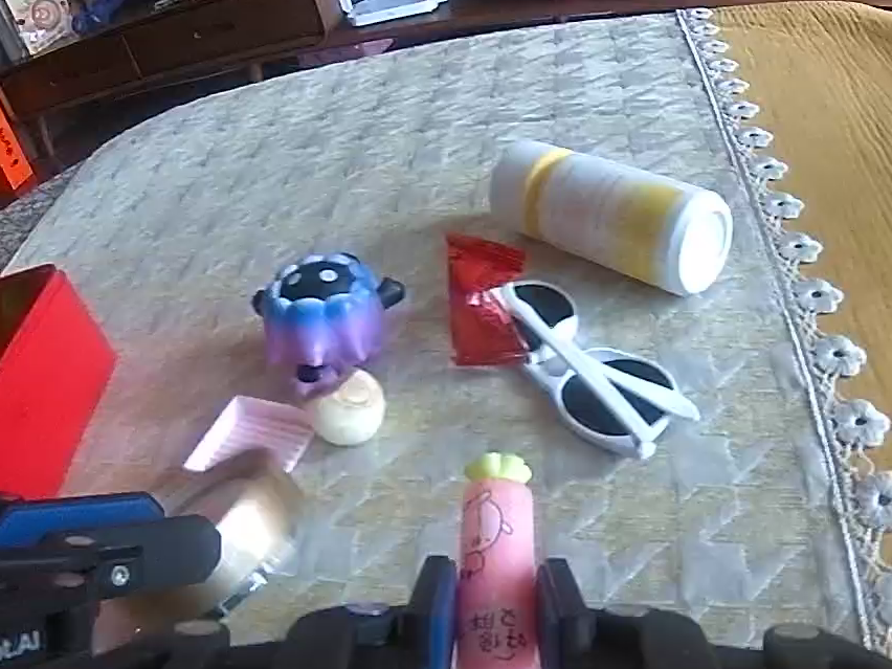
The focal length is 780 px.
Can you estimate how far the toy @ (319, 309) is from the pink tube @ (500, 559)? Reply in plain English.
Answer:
Straight-line distance, the pink tube @ (500, 559) to the toy @ (319, 309): 18.5 centimetres.
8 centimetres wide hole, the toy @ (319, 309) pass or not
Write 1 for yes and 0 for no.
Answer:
1
